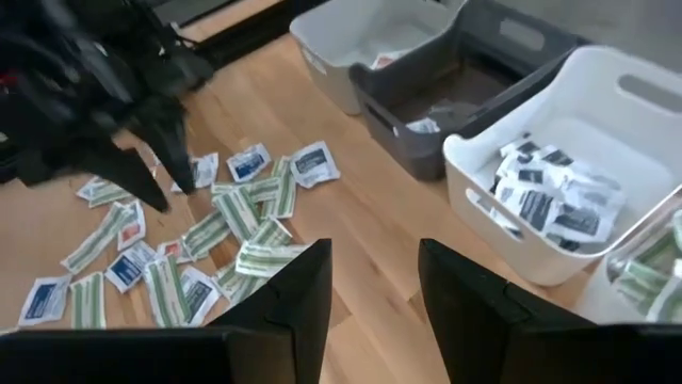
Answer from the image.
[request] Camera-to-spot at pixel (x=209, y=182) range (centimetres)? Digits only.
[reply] 41.4
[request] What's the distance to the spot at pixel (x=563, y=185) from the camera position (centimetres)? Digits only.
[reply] 29.5
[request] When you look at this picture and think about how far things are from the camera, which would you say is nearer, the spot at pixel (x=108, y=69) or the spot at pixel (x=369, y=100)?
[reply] spot at pixel (x=108, y=69)
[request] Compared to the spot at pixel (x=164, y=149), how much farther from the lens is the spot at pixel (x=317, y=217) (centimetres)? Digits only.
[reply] 7.0
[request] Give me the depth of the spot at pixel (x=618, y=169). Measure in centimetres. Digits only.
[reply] 32.5
